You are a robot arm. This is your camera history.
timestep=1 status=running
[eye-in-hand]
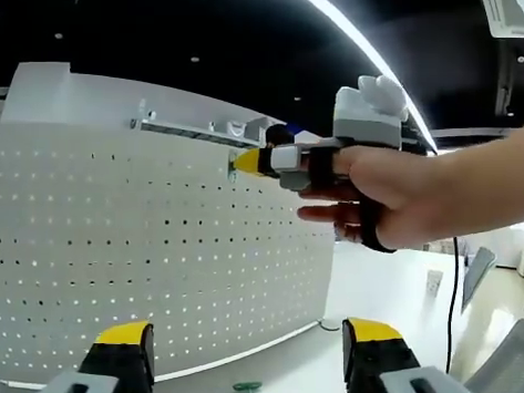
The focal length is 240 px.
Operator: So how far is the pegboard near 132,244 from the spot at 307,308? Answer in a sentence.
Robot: As the crow flies, the pegboard near 132,244 to the spot at 307,308 is 40.2 cm.
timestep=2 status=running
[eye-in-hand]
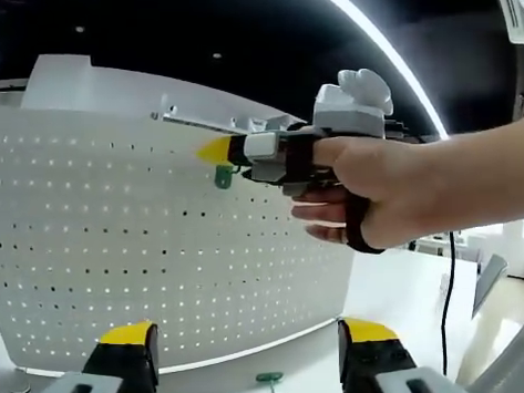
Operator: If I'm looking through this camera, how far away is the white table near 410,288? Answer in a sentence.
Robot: The distance between the lens and the white table near 410,288 is 76.1 cm.
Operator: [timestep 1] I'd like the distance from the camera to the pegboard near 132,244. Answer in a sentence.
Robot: Measured from the camera, the pegboard near 132,244 is 25.4 cm away.
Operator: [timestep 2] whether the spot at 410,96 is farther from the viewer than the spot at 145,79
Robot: yep
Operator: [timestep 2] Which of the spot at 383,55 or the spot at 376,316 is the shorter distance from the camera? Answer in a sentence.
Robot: Of the two, the spot at 383,55 and the spot at 376,316, the one nearest the camera is the spot at 376,316.
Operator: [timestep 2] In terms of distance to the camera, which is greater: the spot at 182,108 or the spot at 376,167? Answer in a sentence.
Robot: In terms of distance to the camera, between the spot at 182,108 and the spot at 376,167 the larger belongs to the spot at 182,108.
